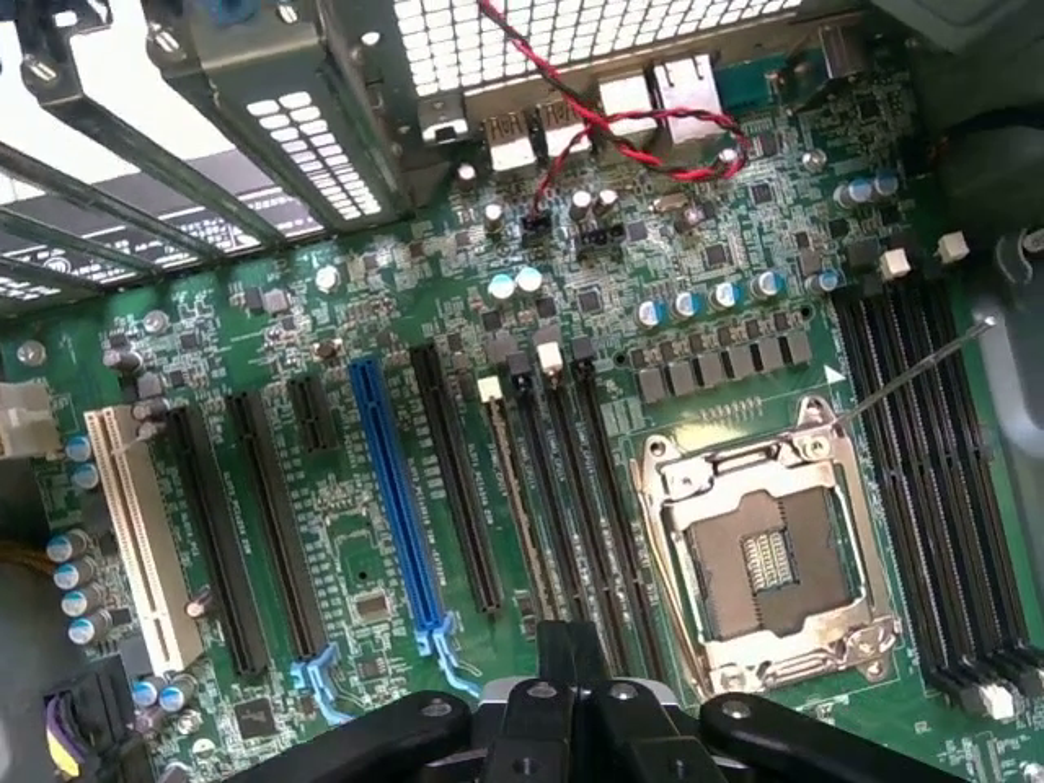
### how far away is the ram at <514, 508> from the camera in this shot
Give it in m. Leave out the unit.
0.216

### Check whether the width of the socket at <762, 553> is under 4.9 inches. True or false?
true

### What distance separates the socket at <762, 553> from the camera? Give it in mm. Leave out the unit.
223

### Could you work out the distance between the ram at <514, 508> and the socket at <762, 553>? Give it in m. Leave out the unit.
0.088

